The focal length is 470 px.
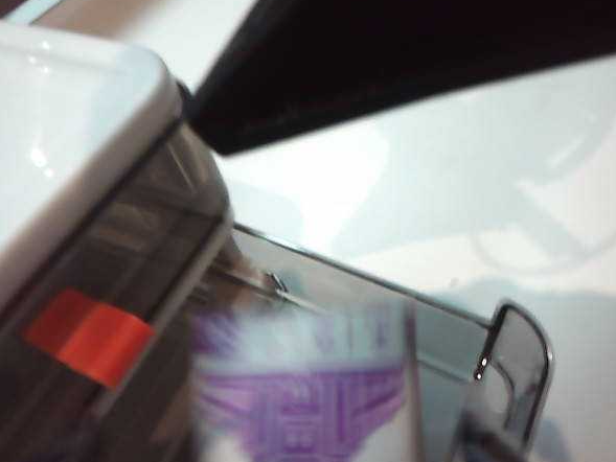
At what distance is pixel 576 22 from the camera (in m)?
0.08

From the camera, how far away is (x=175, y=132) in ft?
0.42

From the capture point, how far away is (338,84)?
3.27 inches

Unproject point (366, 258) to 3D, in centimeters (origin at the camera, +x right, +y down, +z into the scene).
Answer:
(3.2, 1.5, 25.8)

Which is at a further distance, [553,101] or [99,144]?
[553,101]

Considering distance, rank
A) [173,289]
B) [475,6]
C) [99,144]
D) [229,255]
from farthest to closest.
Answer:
[229,255] > [173,289] > [99,144] > [475,6]

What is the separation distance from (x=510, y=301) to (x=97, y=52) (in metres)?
0.20

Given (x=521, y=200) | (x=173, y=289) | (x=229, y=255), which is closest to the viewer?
(x=173, y=289)

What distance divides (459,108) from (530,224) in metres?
0.10

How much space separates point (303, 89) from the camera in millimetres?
83

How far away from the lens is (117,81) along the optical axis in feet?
0.38

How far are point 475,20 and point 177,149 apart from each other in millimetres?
84

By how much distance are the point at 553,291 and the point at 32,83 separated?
22.6 cm

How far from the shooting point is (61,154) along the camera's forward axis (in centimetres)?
10.3

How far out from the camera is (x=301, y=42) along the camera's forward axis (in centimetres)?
8.2

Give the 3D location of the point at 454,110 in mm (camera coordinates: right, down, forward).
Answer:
(97, -80, 313)

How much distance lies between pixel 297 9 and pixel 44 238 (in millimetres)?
67

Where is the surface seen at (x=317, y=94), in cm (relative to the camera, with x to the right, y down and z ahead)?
(0.2, -2.4, 8.4)

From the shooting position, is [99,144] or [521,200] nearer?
[99,144]

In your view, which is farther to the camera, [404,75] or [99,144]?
[99,144]

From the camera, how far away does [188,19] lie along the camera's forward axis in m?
0.43

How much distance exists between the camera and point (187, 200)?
0.14 meters

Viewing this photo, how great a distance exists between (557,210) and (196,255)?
7.86 inches
